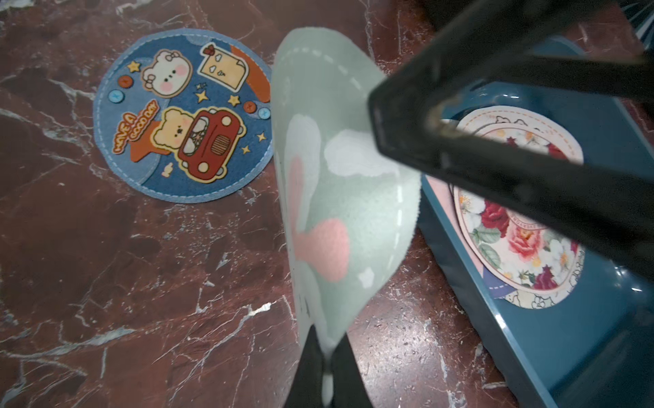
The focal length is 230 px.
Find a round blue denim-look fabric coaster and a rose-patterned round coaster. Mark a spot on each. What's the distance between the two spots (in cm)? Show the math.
Round blue denim-look fabric coaster: at (182, 116), depth ≈ 23.6 cm
Rose-patterned round coaster: at (512, 243), depth ≈ 23.7 cm
Gap across the image ≈ 36.3 cm
Depth gap = 23.7 − 23.6 = 0.1 cm
Total distance = √(gap across the image² + depth gap²) = √(36.3² + 0.1²) = 36.3 cm
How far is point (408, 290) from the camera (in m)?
0.243
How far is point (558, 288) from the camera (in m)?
0.237
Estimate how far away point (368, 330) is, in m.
0.229
